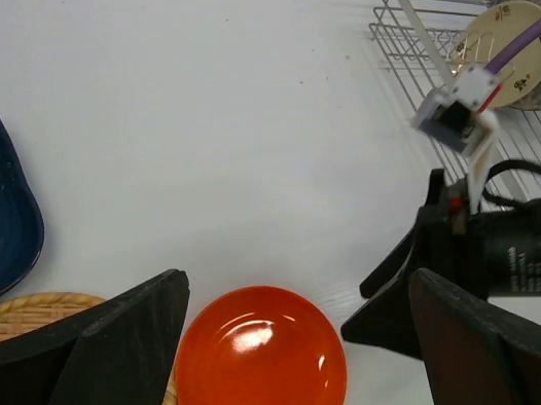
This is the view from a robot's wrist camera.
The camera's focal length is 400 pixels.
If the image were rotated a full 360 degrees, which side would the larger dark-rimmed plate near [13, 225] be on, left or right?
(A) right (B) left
B

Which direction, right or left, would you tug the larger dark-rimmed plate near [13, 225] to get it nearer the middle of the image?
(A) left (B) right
B

